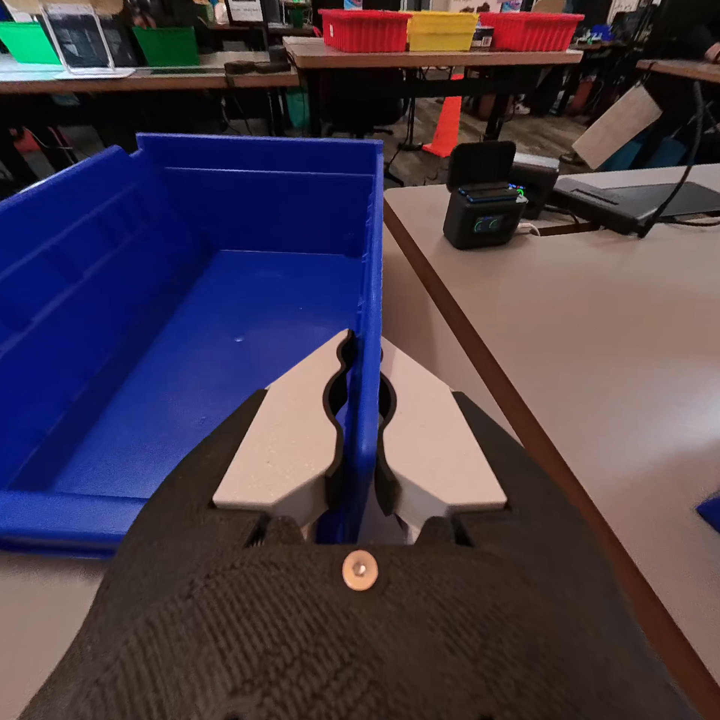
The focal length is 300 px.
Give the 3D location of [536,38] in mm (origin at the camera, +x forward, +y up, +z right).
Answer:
(1251, 1330, 730)

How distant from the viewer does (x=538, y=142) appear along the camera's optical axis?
3063 mm

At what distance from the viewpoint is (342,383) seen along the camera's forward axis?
10.5 centimetres

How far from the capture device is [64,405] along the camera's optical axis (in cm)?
19.7

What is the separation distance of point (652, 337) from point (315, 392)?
31.6 centimetres

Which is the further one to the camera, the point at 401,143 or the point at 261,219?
the point at 401,143

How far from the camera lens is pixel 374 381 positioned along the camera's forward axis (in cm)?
9.6

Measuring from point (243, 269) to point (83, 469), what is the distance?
0.678ft

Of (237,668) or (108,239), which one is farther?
(108,239)

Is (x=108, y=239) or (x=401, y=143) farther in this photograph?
(x=401, y=143)

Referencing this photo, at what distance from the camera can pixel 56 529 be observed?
0.110 meters

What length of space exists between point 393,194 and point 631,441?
0.410 meters

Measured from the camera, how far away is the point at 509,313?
278 mm

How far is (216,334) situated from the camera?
24.6 cm

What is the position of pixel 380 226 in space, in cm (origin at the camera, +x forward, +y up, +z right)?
(16.3, 7.2, 1.1)

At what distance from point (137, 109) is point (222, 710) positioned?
68.48 inches

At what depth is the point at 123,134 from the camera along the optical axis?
1.314 meters
